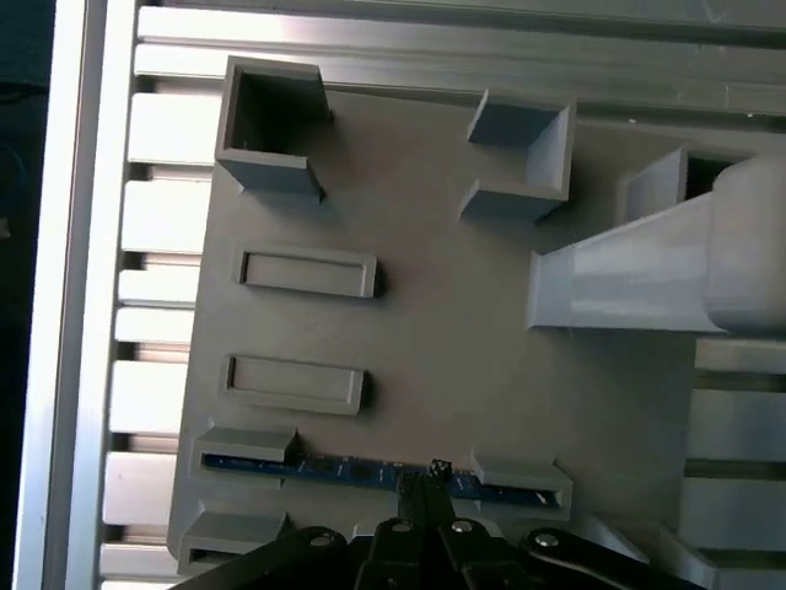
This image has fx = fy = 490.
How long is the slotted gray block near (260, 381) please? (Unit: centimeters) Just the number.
5.4
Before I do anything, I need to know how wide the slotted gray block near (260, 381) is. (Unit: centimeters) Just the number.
1.8
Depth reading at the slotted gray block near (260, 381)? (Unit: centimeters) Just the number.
19.7
